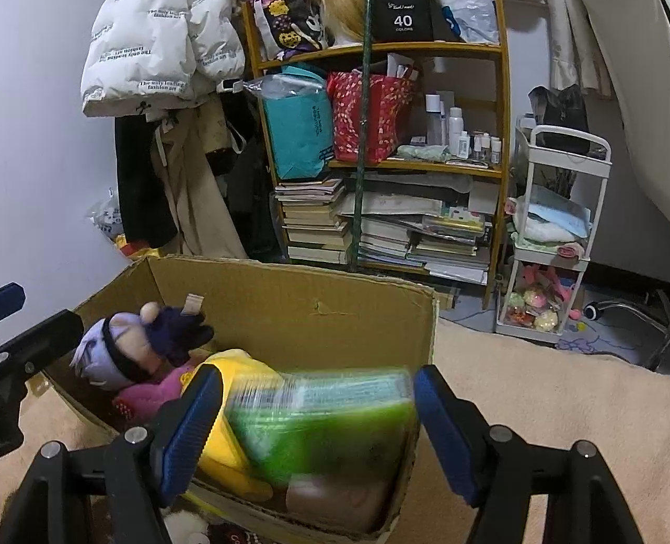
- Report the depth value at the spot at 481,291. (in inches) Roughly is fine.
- The camera is separated from the spot at 481,291 by 36 in.
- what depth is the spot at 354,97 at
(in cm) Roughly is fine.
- From the viewpoint of this photo, the spot at 354,97 is 73 cm away.
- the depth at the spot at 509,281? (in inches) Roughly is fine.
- The spot at 509,281 lies at roughly 27 in from the camera.
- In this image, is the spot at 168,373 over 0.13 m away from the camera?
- Yes
